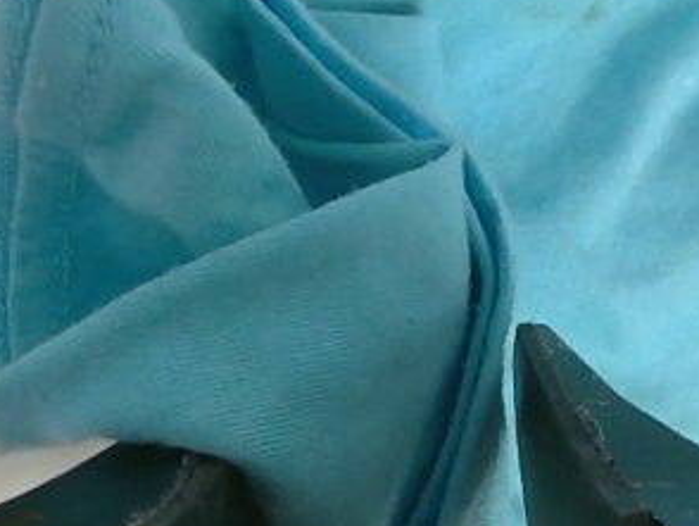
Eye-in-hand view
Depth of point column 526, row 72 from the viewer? 16.8 cm
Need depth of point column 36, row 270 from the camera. 13.2 cm
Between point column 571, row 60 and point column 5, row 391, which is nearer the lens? point column 5, row 391
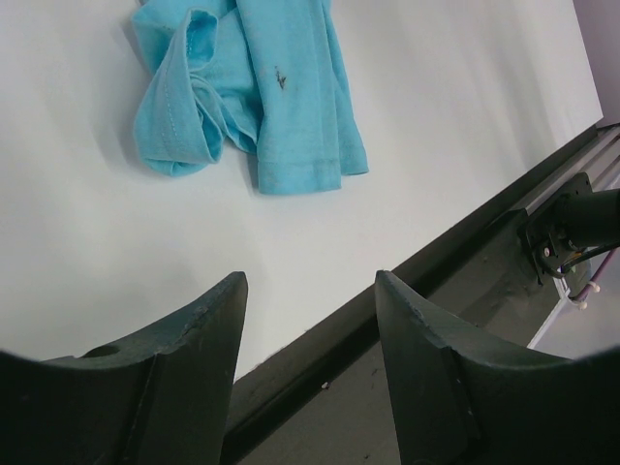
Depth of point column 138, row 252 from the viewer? 18.9 cm
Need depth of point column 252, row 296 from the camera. 22.3 cm
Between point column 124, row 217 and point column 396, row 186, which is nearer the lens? point column 124, row 217
